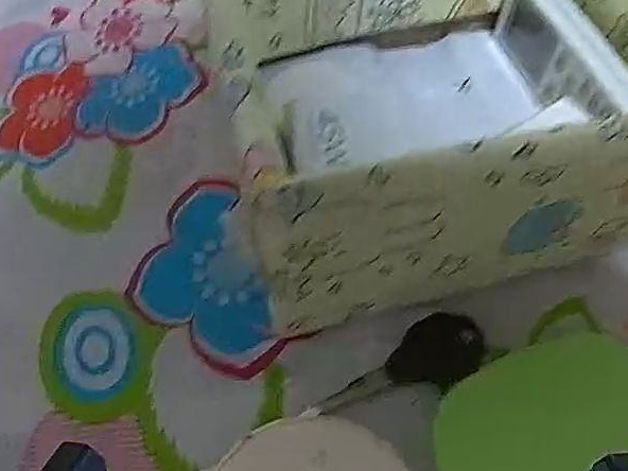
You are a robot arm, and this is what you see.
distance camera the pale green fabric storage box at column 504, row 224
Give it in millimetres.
219 mm
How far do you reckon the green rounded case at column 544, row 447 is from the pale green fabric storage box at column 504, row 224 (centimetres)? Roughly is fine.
9 cm
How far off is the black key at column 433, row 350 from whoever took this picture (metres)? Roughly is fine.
0.25 m
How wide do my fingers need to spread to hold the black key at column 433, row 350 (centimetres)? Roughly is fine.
3 cm
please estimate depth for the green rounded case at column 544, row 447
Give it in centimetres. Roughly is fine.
23 cm
